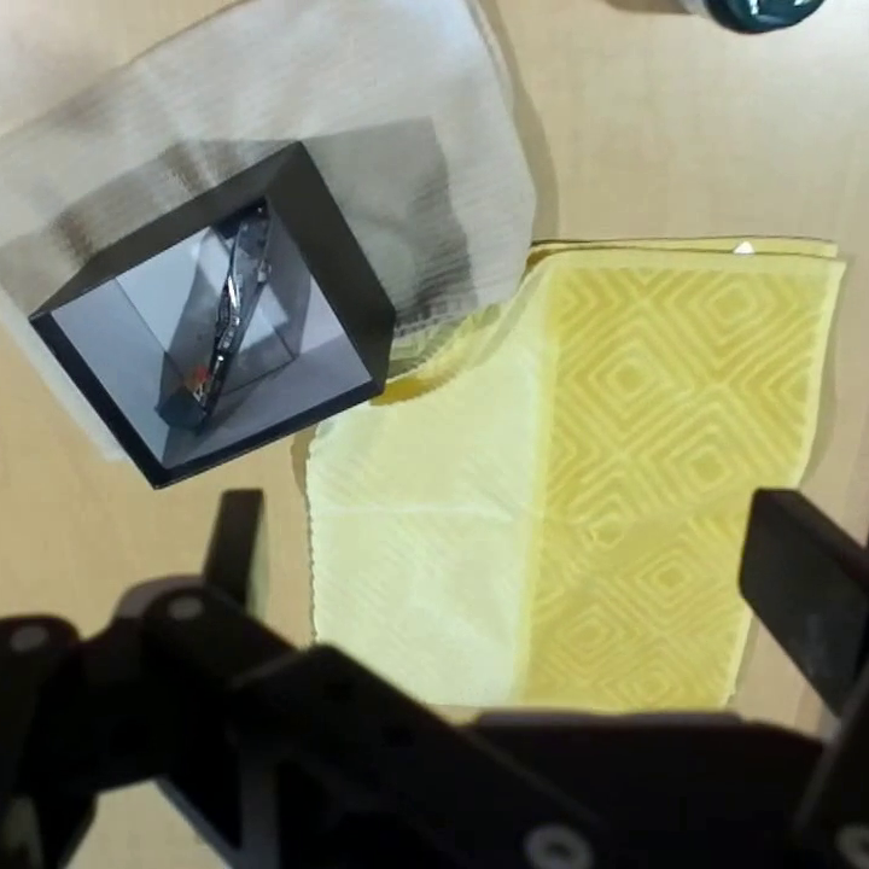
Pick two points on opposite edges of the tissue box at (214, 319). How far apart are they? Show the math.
Physical size ~ 14.8 cm
Endpoints: (158, 217), (279, 437)
Apparent size = sqrt((279 - 158)**2 + (437 - 217)**2) = 251 px
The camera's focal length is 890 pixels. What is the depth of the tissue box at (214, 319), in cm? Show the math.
Distance = focal length * physical size / apparent size = 890 * 14.8 / 251 = 52.5 cm
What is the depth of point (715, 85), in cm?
47.8
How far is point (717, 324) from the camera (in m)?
0.539
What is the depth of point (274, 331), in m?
0.572
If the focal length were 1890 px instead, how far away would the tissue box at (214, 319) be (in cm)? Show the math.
Distance = focal length * physical size / apparent size = 1890 * 14.8 / 251 = 111.4 cm
